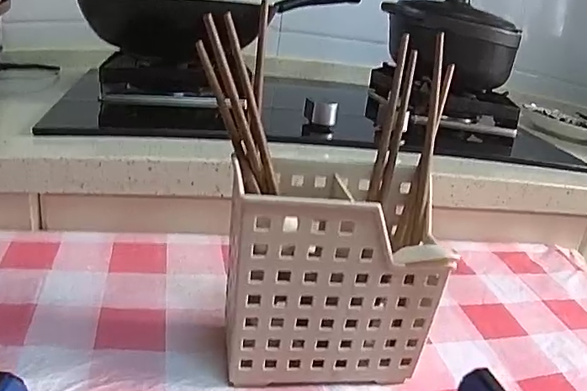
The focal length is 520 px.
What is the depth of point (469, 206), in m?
0.573
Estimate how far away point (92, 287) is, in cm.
45.7
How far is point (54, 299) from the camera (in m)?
0.431
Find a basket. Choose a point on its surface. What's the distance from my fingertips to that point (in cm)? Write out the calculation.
Where the fingertips would meet: pixel (242, 367), depth: about 13.1 cm
Basket: pixel (322, 307), depth: about 33.1 cm
Forward = object depth - fingertip depth = 33.1 - 13.1 = 20.0 cm
Right of the fingertips: about 5.1 cm
Down from the fingertips: about 1.4 cm
Distance = sqrt(forward^2 + right^2 + down^2) = sqrt(20.0^2 + 5.1^2 + 1.4^2) = 20.7 cm
